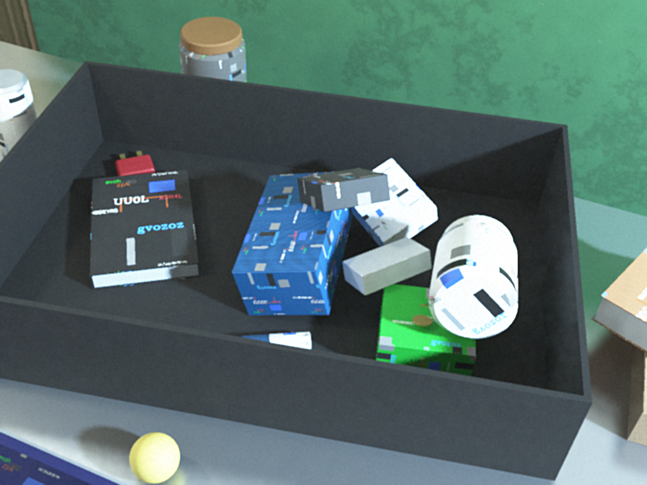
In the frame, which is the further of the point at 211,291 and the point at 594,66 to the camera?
the point at 594,66

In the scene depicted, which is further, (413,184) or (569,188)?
(413,184)

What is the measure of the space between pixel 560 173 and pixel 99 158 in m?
0.585

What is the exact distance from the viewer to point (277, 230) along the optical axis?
2.625 ft

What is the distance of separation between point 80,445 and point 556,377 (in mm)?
447

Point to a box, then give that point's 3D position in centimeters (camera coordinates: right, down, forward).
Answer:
[398, 211], at (8.5, -3.5, 85.5)

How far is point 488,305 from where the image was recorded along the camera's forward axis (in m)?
0.682

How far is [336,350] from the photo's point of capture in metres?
0.774

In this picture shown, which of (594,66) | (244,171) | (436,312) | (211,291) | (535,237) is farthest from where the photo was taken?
(594,66)

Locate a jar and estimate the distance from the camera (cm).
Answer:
[475,278], 67.0 cm

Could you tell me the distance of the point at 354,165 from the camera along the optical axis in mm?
975

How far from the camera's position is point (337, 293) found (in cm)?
83.2

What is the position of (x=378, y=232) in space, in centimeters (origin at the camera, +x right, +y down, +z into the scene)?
(6.2, -1.1, 84.7)

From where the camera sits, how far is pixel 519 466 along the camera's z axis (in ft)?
2.205

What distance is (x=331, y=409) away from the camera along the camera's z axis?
2.190 ft

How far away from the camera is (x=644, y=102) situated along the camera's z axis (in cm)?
105.5

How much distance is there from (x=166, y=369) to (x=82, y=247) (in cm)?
26.4

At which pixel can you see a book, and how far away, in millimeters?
[141, 229], 866 millimeters

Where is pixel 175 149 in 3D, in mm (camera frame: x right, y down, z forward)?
(-199, -125, 1014)

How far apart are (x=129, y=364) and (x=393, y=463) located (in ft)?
0.840

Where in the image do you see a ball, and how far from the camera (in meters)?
[154,457], 0.636 meters
